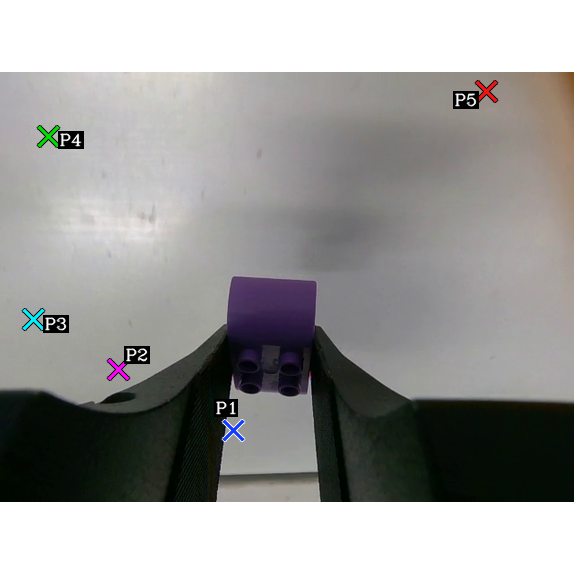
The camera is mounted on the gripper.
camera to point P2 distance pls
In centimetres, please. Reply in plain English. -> The depth is 25.7 centimetres.
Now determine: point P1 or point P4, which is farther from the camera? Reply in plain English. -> My answer is point P1.
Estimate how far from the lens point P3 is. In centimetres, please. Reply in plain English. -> Its depth is about 23.2 centimetres.
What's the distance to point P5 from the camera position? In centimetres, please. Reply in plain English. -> 18.9 centimetres.
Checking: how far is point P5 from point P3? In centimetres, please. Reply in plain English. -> Estimated: 30.9 centimetres.
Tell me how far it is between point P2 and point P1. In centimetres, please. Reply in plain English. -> That's roughly 10.6 centimetres.
